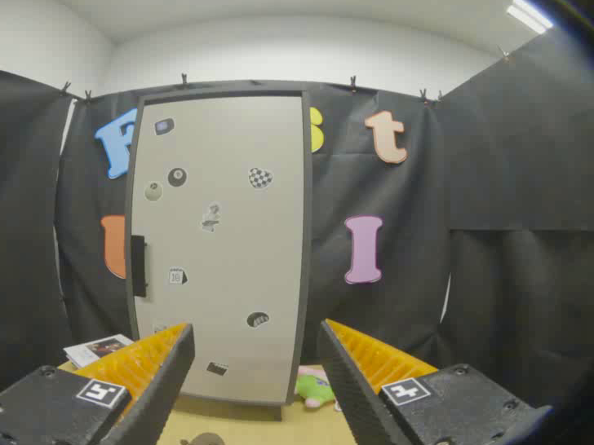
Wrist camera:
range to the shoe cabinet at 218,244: 493 mm
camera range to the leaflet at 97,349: 588 mm
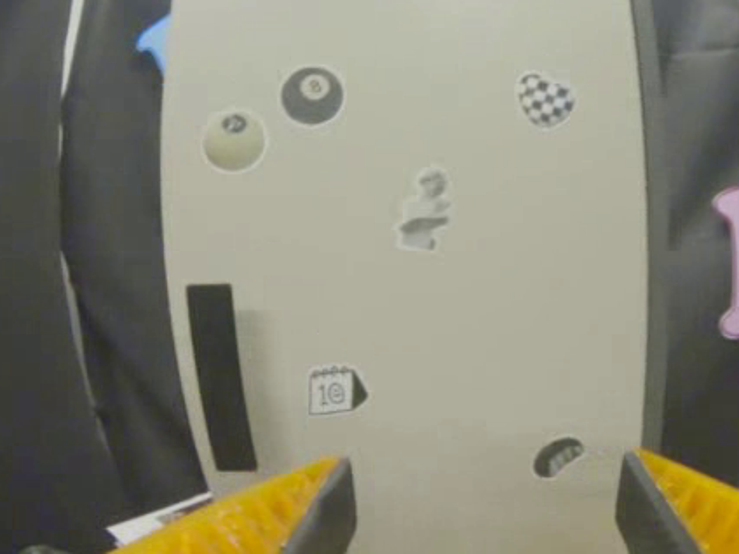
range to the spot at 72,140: 1143 mm
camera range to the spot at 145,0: 1156 mm
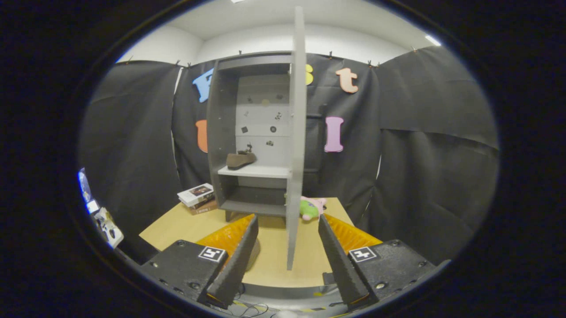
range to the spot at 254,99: 759 mm
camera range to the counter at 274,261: 445 mm
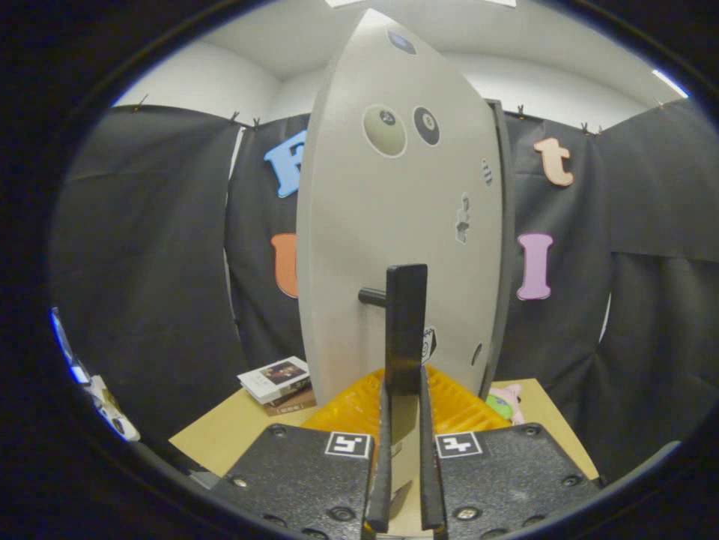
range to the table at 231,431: 514 mm
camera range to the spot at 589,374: 679 mm
